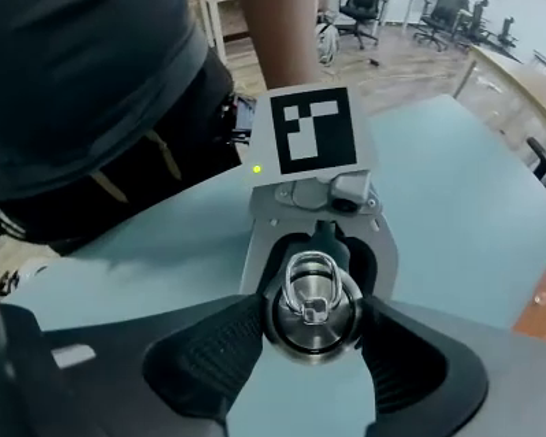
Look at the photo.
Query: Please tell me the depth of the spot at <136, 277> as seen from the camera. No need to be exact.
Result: Around 26 centimeters.
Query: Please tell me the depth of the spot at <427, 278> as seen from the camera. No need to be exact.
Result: Around 21 centimeters.
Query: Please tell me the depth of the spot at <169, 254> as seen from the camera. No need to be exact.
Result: Around 27 centimeters.
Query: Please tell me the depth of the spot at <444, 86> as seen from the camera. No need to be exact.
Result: Around 157 centimeters.
